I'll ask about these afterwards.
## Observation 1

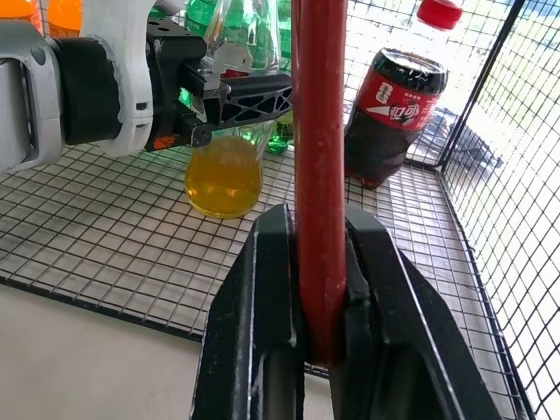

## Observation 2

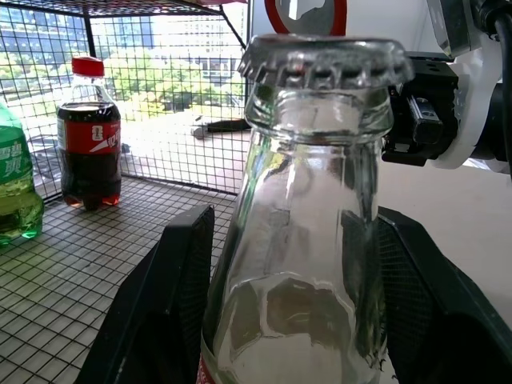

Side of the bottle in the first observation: right.
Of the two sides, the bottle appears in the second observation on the left.
